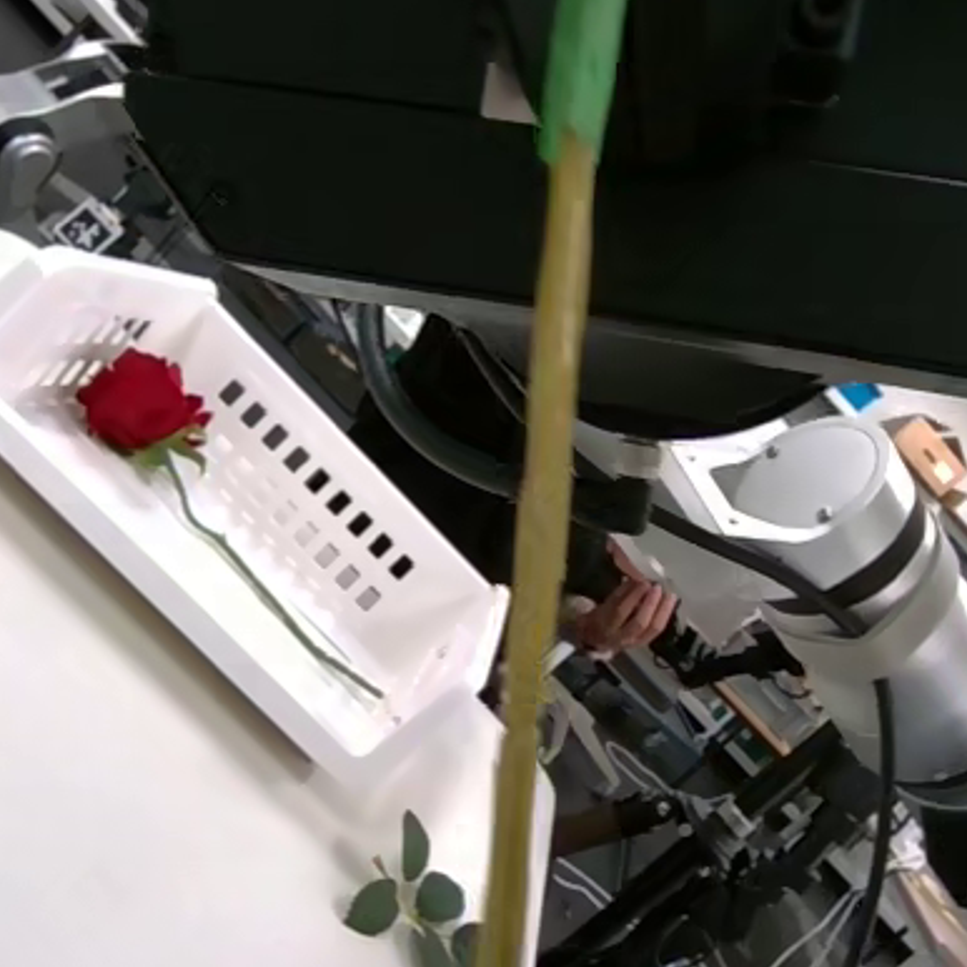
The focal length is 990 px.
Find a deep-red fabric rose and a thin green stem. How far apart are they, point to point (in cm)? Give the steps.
Deep-red fabric rose: at (136, 402), depth ~ 67.7 cm
Thin green stem: at (169, 462), depth ~ 72.1 cm
Offset across the image ~ 3.8 cm
Depth offset = 72.1 - 67.7 = 4.4 cm
Total distance = sqrt(offset across the image**2 + depth offset**2) = sqrt(3.8**2 + 4.4**2) = 5.8 cm
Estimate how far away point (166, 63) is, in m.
0.11
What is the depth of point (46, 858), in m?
0.40
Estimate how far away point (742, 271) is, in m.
0.10
